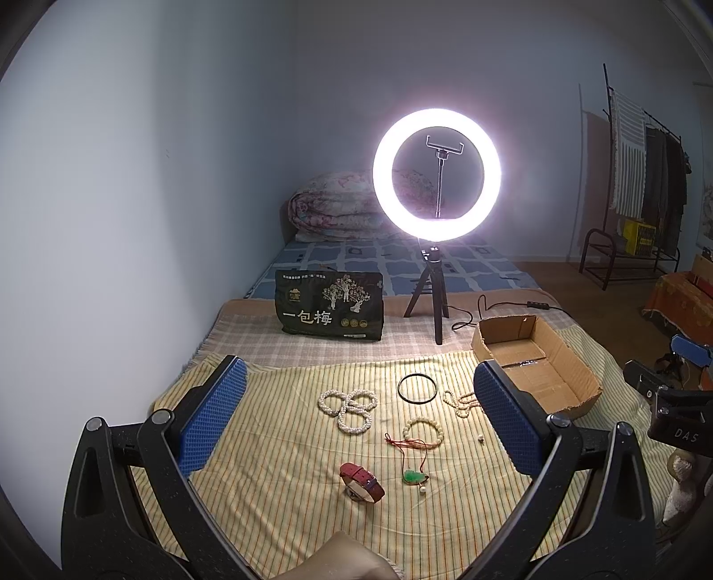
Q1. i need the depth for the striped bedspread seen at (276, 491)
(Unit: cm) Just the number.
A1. 27.5

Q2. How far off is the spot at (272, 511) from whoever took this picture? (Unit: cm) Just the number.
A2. 24.6

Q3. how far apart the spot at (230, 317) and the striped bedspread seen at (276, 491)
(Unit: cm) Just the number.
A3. 49.0

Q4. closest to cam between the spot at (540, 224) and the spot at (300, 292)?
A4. spot at (300, 292)

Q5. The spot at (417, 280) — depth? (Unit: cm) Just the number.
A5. 90.1

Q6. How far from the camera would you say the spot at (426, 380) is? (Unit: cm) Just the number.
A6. 46.6

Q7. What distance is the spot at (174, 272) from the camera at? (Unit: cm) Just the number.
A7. 48.1

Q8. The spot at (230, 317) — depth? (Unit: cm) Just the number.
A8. 66.8

